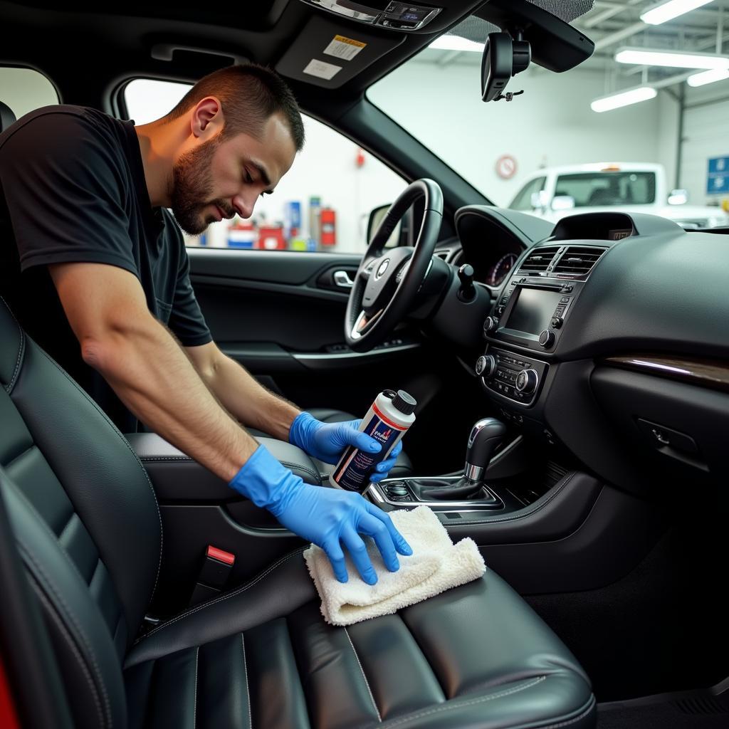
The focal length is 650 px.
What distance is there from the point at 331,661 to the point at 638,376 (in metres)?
0.65

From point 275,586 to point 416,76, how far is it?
8.01 m

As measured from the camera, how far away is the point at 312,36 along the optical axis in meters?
1.62

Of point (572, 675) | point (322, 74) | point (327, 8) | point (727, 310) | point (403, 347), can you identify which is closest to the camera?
point (572, 675)

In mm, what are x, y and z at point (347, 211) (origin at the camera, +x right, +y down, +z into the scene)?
(-212, -1947, 8242)

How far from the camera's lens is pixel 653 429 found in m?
1.06

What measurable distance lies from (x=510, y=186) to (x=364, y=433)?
8.61 m

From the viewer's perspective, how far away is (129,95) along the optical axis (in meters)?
1.89

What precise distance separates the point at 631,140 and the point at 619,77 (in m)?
1.30

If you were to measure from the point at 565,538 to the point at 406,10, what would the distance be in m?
1.17

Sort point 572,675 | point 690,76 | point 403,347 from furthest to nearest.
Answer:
1. point 690,76
2. point 403,347
3. point 572,675

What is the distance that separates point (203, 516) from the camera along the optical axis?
101 cm

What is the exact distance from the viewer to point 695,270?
1.01 m

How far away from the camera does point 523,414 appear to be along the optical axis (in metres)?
1.28

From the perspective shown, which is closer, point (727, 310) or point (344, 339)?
point (727, 310)

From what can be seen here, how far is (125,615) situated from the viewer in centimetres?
81

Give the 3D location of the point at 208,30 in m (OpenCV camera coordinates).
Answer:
(-0.40, -0.86, 1.68)

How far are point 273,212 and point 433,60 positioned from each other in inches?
103

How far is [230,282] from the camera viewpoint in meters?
2.17

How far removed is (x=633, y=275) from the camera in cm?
111

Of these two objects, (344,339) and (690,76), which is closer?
(344,339)

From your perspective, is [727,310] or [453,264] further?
[453,264]

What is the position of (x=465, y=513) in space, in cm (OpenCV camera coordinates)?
(20, 29, 127)
